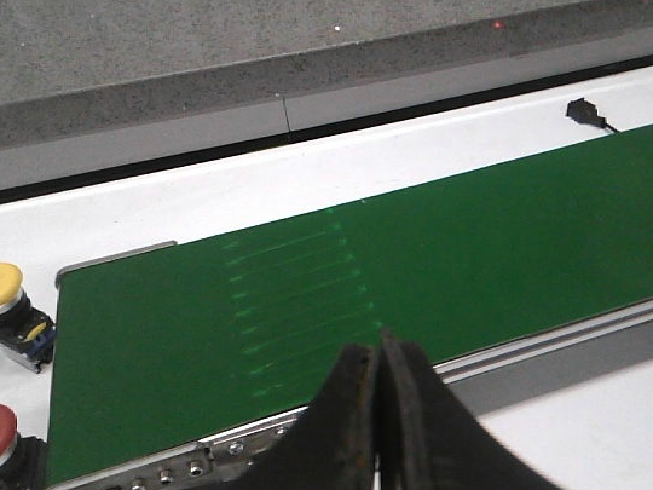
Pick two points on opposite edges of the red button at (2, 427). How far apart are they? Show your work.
True size: about 2.6 cm
Endpoints: (2, 405), (2, 455)
Apparent size = 455 - 405 = 50 px
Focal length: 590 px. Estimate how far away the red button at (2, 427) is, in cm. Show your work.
Distance = focal length * true size / apparent size = 590 * 2.6 / 50 = 30.7 cm
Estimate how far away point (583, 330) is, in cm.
34.6
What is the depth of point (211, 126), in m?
0.560
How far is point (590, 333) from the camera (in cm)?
35.0
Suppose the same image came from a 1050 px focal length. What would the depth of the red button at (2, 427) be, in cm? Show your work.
Distance = focal length * true size / apparent size = 1050 * 2.6 / 50 = 54.6 cm
